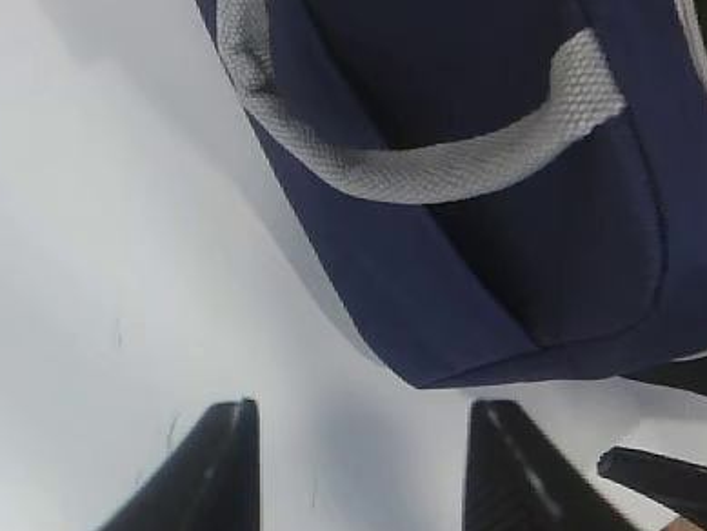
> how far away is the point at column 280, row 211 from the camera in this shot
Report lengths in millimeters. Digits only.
395
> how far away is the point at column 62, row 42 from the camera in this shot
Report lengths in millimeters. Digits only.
374
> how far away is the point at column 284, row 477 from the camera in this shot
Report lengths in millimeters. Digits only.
388
